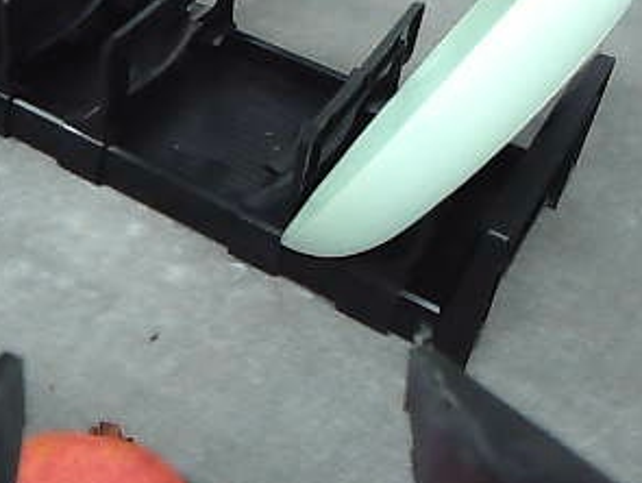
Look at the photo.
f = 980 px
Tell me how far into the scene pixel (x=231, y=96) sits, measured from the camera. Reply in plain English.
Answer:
Pixel (x=231, y=96) is at a depth of 47.2 centimetres.
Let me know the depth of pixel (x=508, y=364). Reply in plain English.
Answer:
The distance from the camera to pixel (x=508, y=364) comes out to 39.5 centimetres.
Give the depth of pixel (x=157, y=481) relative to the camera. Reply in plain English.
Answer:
The depth of pixel (x=157, y=481) is 27.9 centimetres.
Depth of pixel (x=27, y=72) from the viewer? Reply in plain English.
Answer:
Looking through the camera, pixel (x=27, y=72) is about 43.8 centimetres away.
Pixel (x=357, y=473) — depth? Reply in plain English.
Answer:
From where the picture was taken, pixel (x=357, y=473) is about 35.8 centimetres away.
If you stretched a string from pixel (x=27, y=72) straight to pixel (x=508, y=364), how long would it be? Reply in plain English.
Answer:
The real-world distance between pixel (x=27, y=72) and pixel (x=508, y=364) is approximately 24.4 centimetres.
